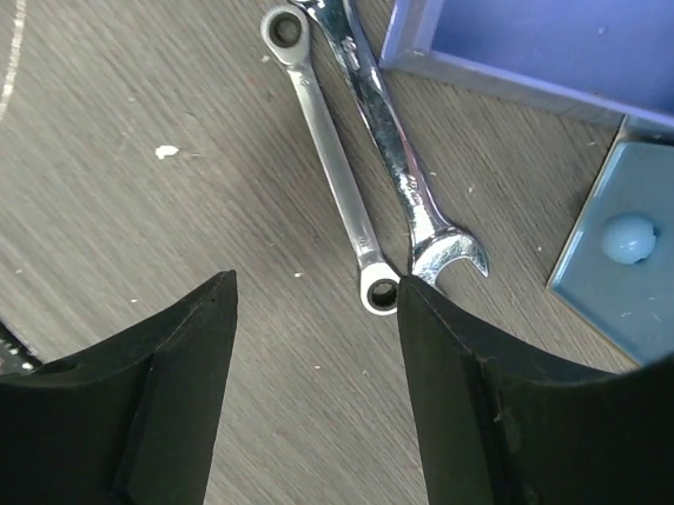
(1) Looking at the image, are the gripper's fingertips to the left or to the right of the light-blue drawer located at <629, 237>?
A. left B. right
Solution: A
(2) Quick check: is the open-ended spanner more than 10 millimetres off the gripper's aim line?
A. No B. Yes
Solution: B
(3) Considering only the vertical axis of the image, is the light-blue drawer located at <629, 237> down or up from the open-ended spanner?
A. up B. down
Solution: B
